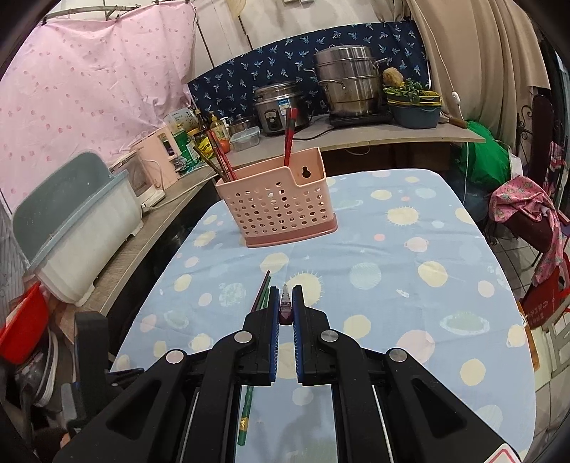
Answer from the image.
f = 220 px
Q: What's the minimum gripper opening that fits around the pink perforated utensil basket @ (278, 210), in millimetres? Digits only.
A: 180
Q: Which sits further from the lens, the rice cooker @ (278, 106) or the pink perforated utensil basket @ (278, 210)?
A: rice cooker
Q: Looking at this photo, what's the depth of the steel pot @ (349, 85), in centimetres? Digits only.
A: 69.8
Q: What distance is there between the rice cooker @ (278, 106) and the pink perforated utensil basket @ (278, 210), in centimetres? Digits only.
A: 75.9
